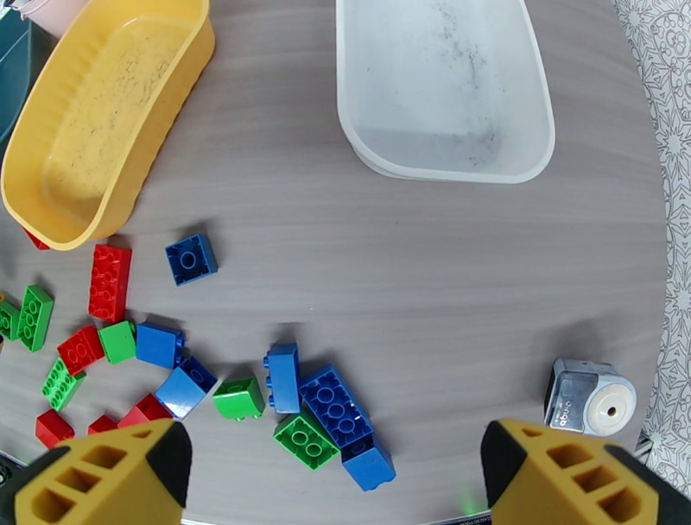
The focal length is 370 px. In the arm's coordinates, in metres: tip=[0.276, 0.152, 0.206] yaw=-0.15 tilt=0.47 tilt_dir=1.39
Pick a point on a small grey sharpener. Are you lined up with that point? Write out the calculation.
Small grey sharpener: pixel (588, 397)
Spot straight below the gripper: (343, 326)
Gap right in the image ≈ 0.201 m
Gap up in the image ≈ -0.062 m
Image right, in the arm's axes = (cos(yaw), sin(yaw)) = (cos(-0.15), sin(-0.15)) = (0.989, -0.149)
Image up, in the arm's axes = (-sin(yaw), cos(yaw)) = (0.149, 0.989)
Move = gap right × image right + gap up × image up = 0.201 × (0.989, -0.149) + (-0.062) × (0.149, 0.989) = (0.190, -0.091) m
Goal = tip + move = (0.276, 0.152) + (0.190, -0.091) = (0.466, 0.061) m
Length of the move = √(0.190² + (-0.091)²) = 0.211 m
Lined up (within 0.02 m)? 0.211 ≥ 0.02, so no
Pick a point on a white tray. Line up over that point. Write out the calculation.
White tray: pixel (440, 87)
Spot straight below the gripper: (343, 326)
Gap right in the image ≈ 0.087 m
Gap up in the image ≈ 0.200 m
Image right, in the arm's axes = (cos(yaw), sin(yaw)) = (cos(-0.15), sin(-0.15)) = (0.989, -0.149)
Image up, in the arm's axes = (-sin(yaw), cos(yaw)) = (0.149, 0.989)
Move = gap right × image right + gap up × image up = 0.087 × (0.989, -0.149) + 0.200 × (0.149, 0.989) = (0.116, 0.185) m
Goal = tip + move = (0.276, 0.152) + (0.116, 0.185) = (0.392, 0.337) m
Length of the move = √(0.116² + 0.185²) = 0.218 m
Already lined up (within 0.02 m)? 0.218 ≥ 0.02, so no
